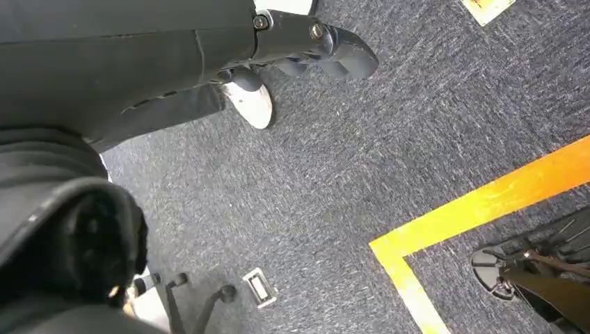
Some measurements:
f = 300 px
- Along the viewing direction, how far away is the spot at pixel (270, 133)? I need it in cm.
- 52.2 cm
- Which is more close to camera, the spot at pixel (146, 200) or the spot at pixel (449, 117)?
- the spot at pixel (449, 117)
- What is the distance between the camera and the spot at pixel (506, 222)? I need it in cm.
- 35.4 cm
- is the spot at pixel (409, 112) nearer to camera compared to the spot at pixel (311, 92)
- yes
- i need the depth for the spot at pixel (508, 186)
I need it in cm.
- 35.0 cm
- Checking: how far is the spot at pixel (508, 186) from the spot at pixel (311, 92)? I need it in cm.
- 29.3 cm
